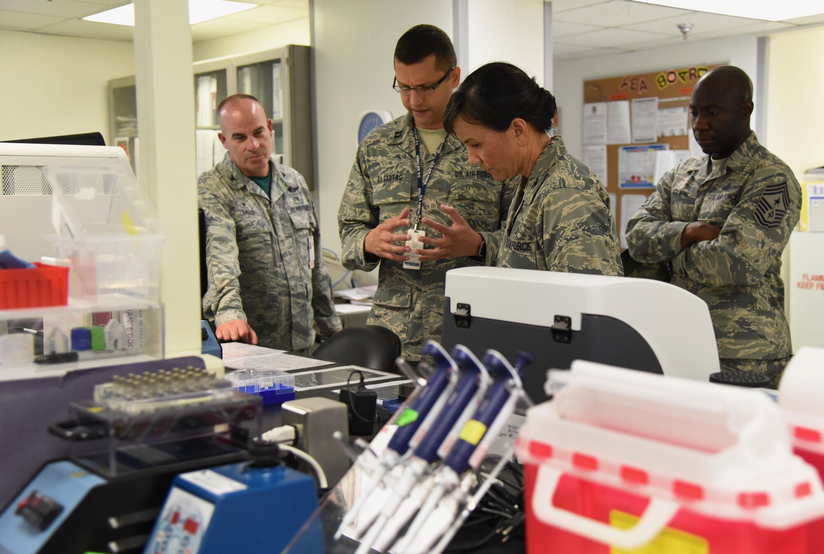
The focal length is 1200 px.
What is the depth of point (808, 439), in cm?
157.6
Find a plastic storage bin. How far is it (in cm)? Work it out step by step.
Pixel: (104, 231)
Endpoints: (76, 160), (132, 296)
Size in pixels = √((132 - 76)² + (296 - 160)²) = 147 px
Real size ≈ 24.9 cm
Depth = focal length × real size / size in pixels = 1200 × 24.9 / 147 = 203.3 cm
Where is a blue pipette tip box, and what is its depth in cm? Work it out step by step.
Pixel: (264, 384)
Endpoints: (225, 376), (294, 390)
Size in pixels = √((294 - 225)² + (390 - 376)²) = 70 px
Real size ≈ 14.1 cm
Depth = focal length × real size / size in pixels = 1200 × 14.1 / 70 = 241.7 cm
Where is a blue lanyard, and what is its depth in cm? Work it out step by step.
Pixel: (419, 174)
Endpoints: (413, 123), (416, 230)
Size in pixels = √((416 - 413)² + (230 - 123)²) = 107 px
Real size ≈ 27.4 cm
Depth = focal length × real size / size in pixels = 1200 × 27.4 / 107 = 307.3 cm
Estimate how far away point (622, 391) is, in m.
1.566
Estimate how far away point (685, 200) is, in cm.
330.8
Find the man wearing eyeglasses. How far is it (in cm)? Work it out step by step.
Pixel: (417, 193)
Endpoints: (404, 356), (429, 24)
Size in pixels = √((429 - 404)² + (356 - 24)²) = 333 px
Real size ≈ 85.4 cm
Depth = focal length × real size / size in pixels = 1200 × 85.4 / 333 = 307.7 cm
